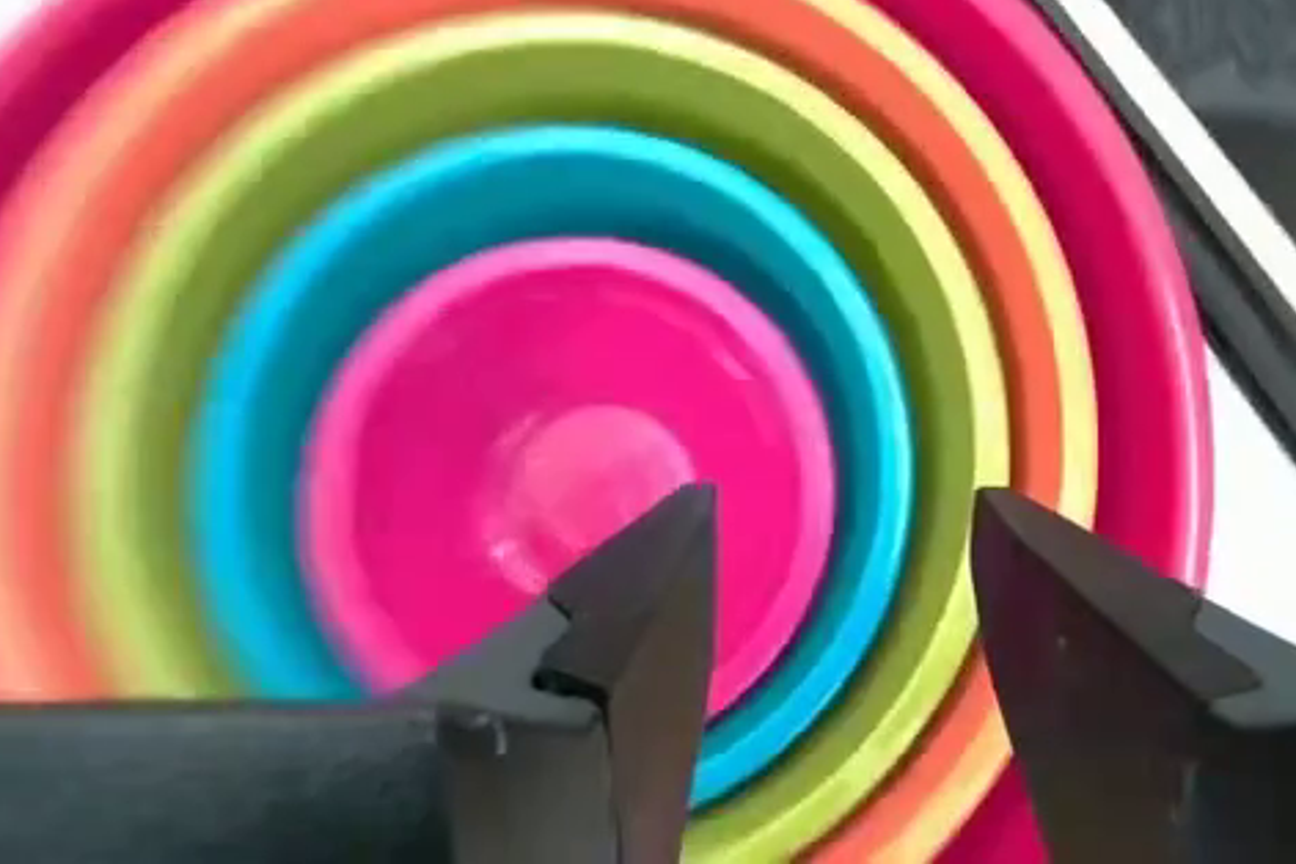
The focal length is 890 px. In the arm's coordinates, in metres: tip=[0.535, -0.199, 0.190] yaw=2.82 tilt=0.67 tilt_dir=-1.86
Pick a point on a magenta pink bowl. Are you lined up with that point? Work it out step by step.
Magenta pink bowl: pixel (526, 469)
Where the gripper would land if lowered vertically: (803, 584)
Error right in the picture ≈ -0.071 m
Error up in the picture ≈ 0.030 m
Picture right, in the arm's axes = (cos(yaw), sin(yaw)) = (cos(2.82), sin(2.82)) = (-0.949, 0.316)
Picture up, in the arm's axes = (-sin(yaw), cos(yaw)) = (-0.316, -0.949)
Move = error right × picture right + error up × picture up = -0.071 × (-0.949, 0.316) + 0.030 × (-0.316, -0.949) = (0.058, -0.051) m
New position = tip + move = (0.535, -0.199) + (0.058, -0.051) = (0.593, -0.250) m
Length of the move = √(0.058² + (-0.051)²) = 0.077 m
Lined up (within 0.02 m)? 0.077 ≥ 0.02, so no
